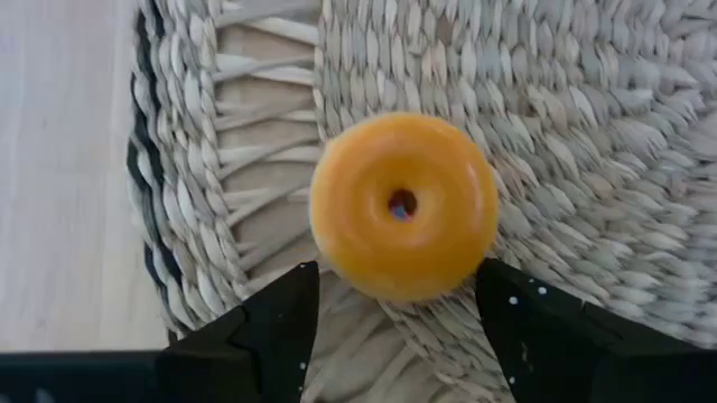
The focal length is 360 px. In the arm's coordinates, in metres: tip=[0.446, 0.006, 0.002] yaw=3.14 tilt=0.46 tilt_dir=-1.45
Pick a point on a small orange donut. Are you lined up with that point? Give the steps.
Small orange donut: pixel (404, 207)
Spot straight below the gripper: (394, 268)
Error right in the picture ≈ 0.002 m
Error up in the picture ≈ 0.016 m
Picture right, in the arm's axes = (cos(yaw), sin(yaw)) = (cos(3.14), sin(3.14)) = (-1.000, 0.002)
Picture up, in the arm's axes = (-sin(yaw), cos(yaw)) = (-0.002, -1.000)
Move = error right × picture right + error up × picture up = 0.002 × (-1.000, 0.002) + 0.016 × (-0.002, -1.000) = (-0.002, -0.016) m
New position = tip + move = (0.446, 0.006) + (-0.002, -0.016) = (0.444, -0.010) m
Distance to move = √((-0.002)² + (-0.016)²) = 0.016 m
Lined up (within 0.02 m)? 0.016 < 0.02, so yes
